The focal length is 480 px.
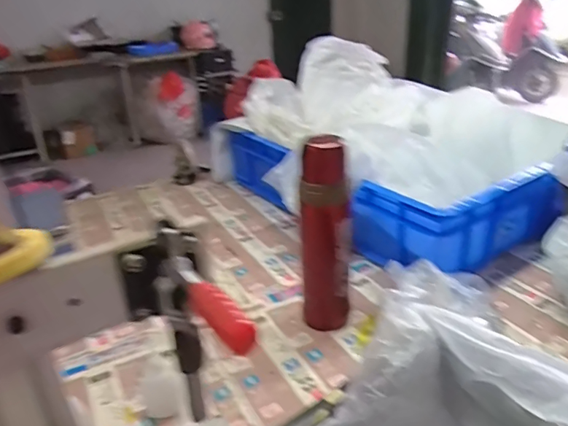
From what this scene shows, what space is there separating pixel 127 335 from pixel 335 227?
13.45 inches

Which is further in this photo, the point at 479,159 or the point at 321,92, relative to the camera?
the point at 321,92

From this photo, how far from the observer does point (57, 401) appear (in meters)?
0.479

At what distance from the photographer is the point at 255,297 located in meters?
0.767

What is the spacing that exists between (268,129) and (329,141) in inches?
18.25

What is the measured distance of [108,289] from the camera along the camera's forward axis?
324mm

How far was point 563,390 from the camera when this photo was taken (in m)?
0.412

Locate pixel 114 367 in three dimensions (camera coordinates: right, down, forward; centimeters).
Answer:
(-23.5, 21.3, 65.8)

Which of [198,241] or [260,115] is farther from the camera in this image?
[260,115]

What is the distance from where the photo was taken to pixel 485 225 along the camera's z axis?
2.455ft

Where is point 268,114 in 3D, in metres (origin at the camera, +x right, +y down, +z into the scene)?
(-0.034, -0.219, 1.069)

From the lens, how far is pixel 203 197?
1.173 meters

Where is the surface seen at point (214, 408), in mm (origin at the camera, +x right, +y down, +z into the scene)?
(-80, 227, 553)

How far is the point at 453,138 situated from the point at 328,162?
0.408m

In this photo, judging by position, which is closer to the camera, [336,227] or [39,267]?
[39,267]

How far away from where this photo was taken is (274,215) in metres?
1.036

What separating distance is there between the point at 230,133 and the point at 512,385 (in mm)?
800

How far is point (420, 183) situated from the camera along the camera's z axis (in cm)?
88.5

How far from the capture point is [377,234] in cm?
89.2

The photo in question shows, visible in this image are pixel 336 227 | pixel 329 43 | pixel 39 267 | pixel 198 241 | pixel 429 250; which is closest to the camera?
pixel 39 267

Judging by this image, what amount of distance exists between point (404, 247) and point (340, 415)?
39.4cm

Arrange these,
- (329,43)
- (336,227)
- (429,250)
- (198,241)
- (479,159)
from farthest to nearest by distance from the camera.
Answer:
(329,43), (479,159), (429,250), (336,227), (198,241)

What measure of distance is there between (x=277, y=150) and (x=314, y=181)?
44.8 cm
